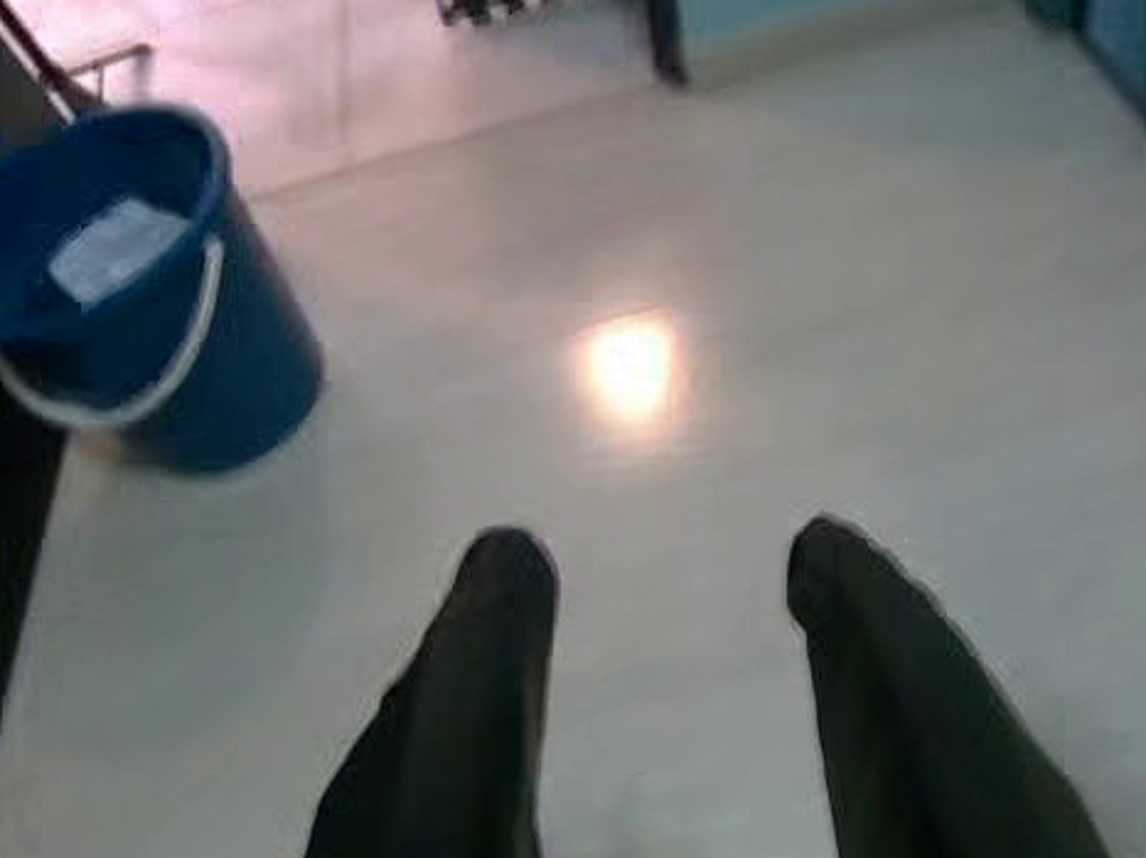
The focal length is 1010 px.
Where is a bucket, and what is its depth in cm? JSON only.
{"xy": [104, 261], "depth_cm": 95.2}
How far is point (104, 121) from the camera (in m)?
0.93
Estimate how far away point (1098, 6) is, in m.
1.04
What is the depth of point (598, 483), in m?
0.89
